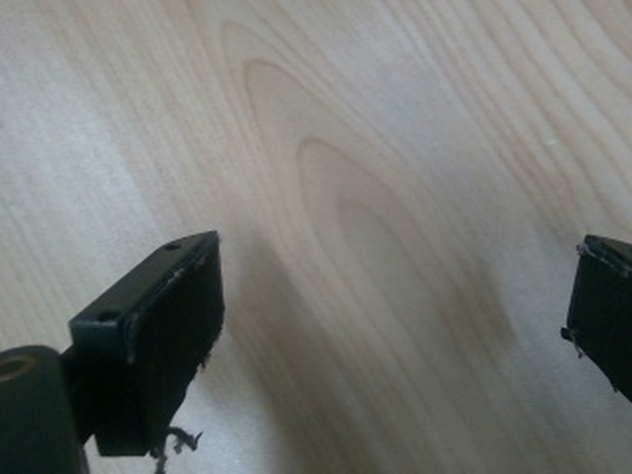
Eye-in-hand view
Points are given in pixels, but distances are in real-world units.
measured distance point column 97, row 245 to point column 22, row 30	7cm.
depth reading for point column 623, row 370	7cm.
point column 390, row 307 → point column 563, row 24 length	11cm.
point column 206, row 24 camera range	13cm.
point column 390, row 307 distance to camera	12cm.
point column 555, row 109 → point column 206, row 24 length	11cm.
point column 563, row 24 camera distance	13cm.
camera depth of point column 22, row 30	14cm.
